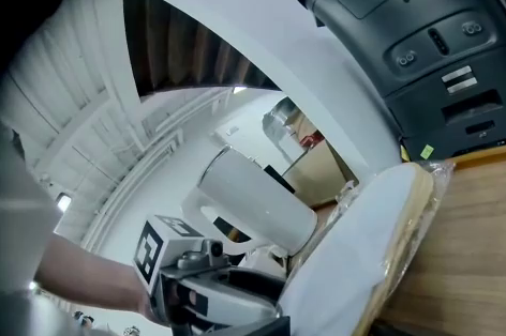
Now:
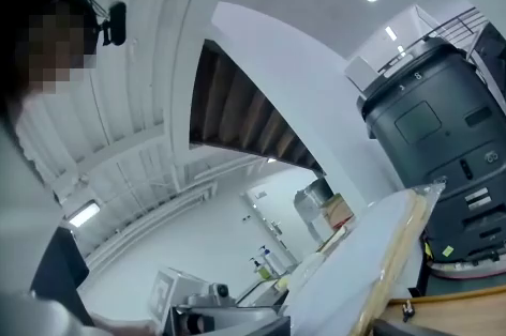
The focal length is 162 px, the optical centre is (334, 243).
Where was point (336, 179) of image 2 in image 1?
[273, 74]
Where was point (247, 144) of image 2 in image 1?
[202, 78]
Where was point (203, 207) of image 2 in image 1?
[173, 158]
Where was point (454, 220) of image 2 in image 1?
[431, 111]
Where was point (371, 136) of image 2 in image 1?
[318, 24]
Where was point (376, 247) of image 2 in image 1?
moved
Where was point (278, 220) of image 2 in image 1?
[255, 155]
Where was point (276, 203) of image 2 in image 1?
[250, 136]
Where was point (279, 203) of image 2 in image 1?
[253, 135]
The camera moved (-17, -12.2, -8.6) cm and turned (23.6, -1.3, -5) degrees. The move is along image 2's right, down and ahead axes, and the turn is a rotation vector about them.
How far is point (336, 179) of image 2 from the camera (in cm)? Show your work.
Match in image 1: (273, 74)
Lens distortion: too large to triangulate
Depth ≈ 71.5 cm
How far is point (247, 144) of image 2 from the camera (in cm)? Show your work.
Match in image 1: (202, 78)
Lens distortion: too large to triangulate
Depth ≈ 191.2 cm
